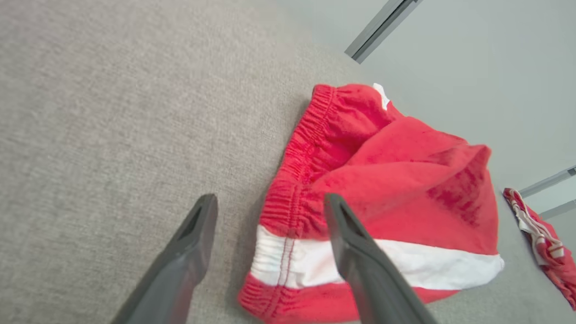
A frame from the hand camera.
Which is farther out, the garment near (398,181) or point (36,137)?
garment near (398,181)
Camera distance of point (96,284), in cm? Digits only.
10.0
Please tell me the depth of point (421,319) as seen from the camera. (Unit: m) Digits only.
0.057
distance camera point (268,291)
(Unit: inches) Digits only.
4.5
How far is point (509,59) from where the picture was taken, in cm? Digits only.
79.0
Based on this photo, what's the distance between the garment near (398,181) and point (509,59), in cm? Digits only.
90.2
